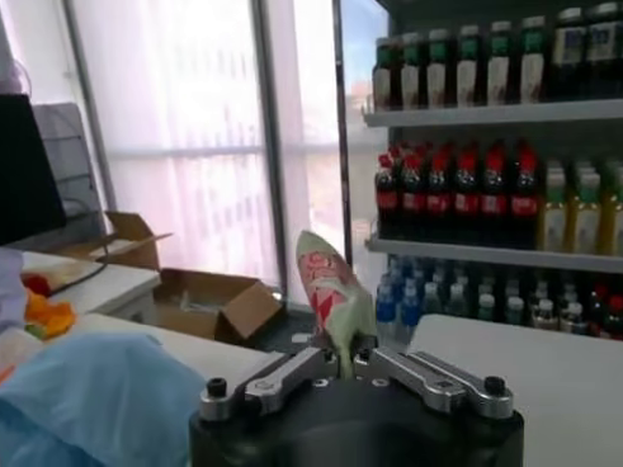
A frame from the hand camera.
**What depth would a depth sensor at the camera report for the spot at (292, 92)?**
Around 1911 mm.

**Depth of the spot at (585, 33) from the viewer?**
Around 929 mm.

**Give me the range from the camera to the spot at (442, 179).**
Around 1112 mm.

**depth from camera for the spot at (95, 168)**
Around 2584 mm.

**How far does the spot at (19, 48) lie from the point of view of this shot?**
Around 2553 mm.

